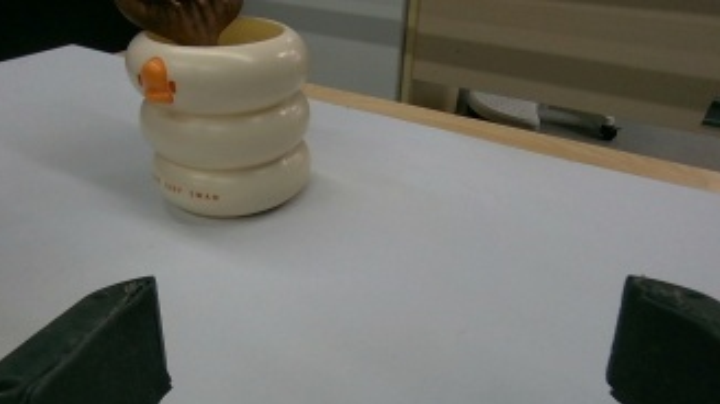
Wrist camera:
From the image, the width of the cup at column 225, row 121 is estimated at 0.095 m.
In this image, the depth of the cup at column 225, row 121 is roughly 0.257 m.
